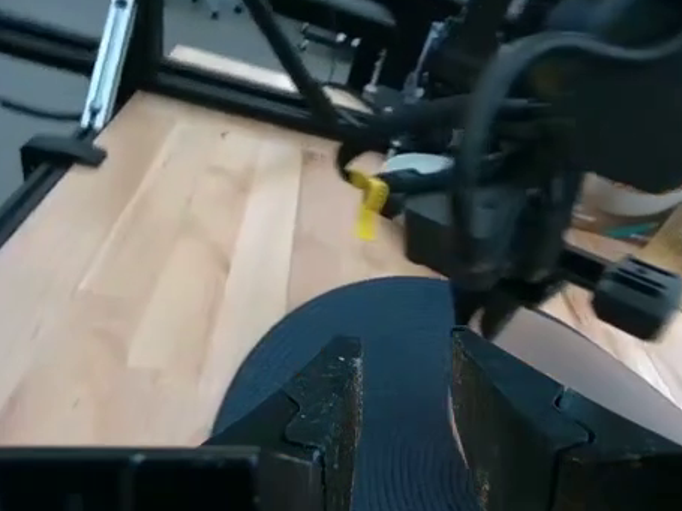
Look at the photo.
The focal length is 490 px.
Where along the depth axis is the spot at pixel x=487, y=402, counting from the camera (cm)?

7.9 cm.

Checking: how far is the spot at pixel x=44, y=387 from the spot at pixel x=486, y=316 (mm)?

247 mm.

